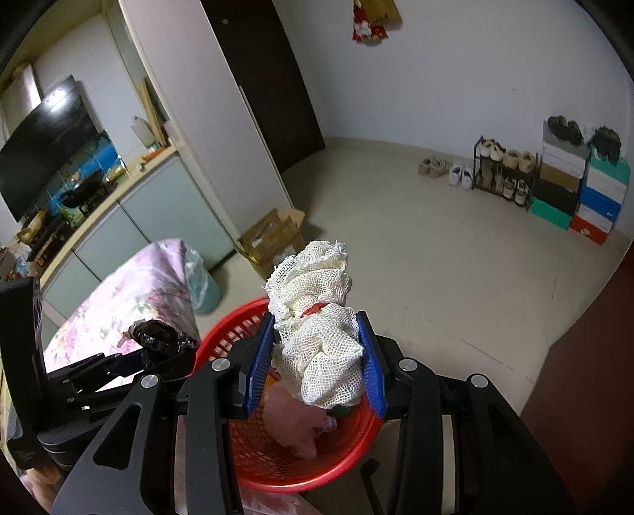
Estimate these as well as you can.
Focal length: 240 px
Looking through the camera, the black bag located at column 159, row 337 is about 0.16 m away.
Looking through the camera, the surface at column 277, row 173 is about 1.13 m away.
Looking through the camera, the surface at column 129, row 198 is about 0.90 m away.
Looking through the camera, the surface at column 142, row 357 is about 0.15 m away.
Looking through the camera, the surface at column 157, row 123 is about 0.84 m away.
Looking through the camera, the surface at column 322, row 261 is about 0.13 m away.
